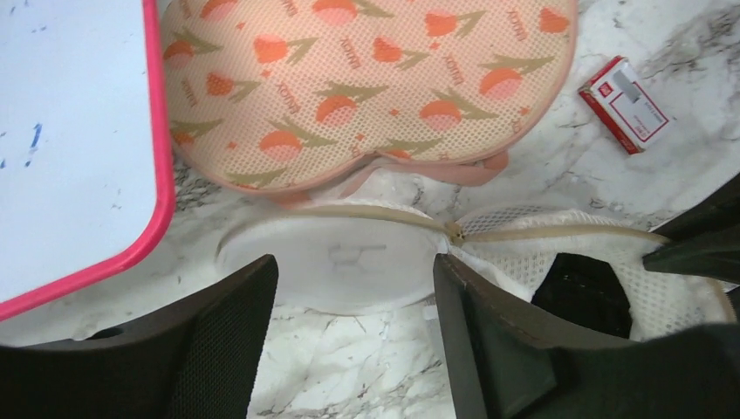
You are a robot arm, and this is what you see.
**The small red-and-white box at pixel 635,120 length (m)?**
0.072

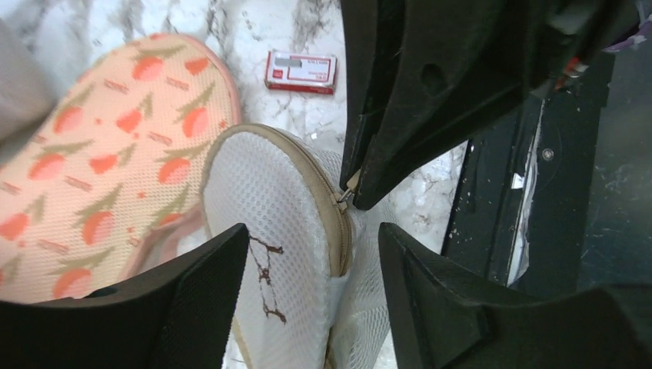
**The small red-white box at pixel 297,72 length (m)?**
0.071

